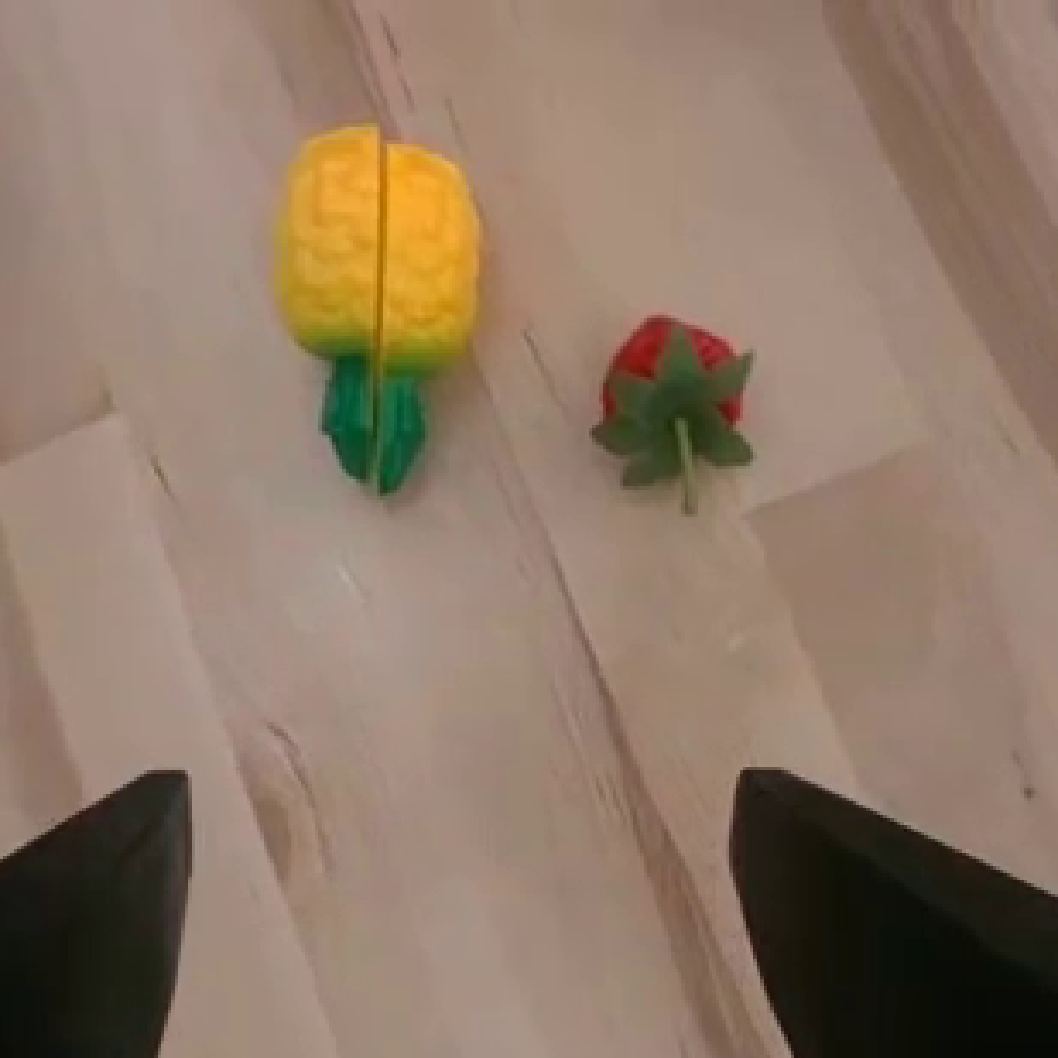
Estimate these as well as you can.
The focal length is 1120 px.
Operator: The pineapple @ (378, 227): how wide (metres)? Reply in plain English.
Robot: The true width of the pineapple @ (378, 227) is 0.044 m.
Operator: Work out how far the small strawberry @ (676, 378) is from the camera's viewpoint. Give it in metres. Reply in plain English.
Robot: The small strawberry @ (676, 378) appears at a camera distance of 0.242 m.
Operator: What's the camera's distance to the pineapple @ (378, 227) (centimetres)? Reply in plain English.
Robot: The estimated depth of the pineapple @ (378, 227) from the camera is 24.2 cm.
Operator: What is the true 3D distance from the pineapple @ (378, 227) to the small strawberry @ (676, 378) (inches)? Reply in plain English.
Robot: The Euclidean distance from the pineapple @ (378, 227) to the small strawberry @ (676, 378) measures 2.9 in.
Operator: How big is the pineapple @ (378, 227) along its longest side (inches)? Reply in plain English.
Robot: The longest side of the pineapple @ (378, 227) is approximately 3.1 in.
